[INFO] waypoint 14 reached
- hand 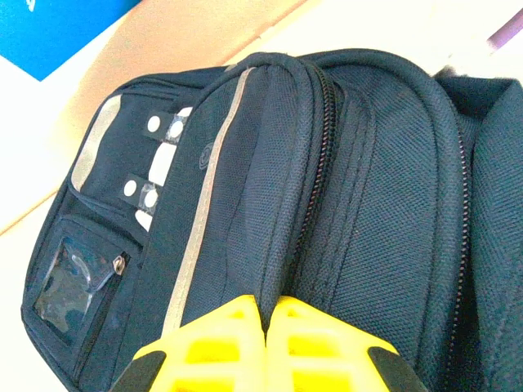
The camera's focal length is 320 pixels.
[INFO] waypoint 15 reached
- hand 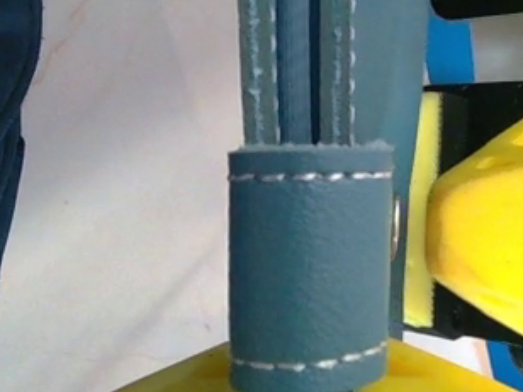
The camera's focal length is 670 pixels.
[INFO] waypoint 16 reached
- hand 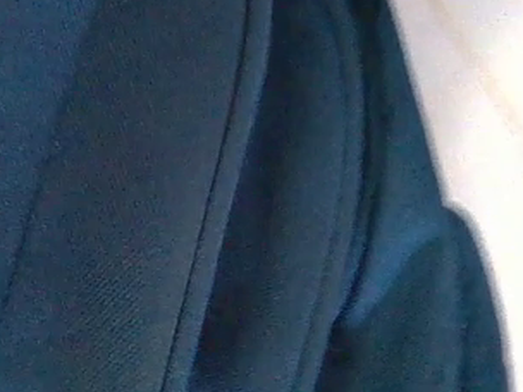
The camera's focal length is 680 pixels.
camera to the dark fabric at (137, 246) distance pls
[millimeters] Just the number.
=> 121
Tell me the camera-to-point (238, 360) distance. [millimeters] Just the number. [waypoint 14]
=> 62
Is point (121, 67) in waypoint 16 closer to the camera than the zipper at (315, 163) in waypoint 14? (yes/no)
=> no
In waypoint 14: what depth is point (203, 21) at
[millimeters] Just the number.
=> 436
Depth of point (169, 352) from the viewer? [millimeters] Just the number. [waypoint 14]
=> 63
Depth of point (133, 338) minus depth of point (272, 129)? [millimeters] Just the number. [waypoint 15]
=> 319
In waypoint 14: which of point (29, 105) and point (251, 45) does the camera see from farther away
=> point (251, 45)
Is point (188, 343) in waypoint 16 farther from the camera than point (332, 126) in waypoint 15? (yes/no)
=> yes
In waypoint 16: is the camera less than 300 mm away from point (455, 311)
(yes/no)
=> yes
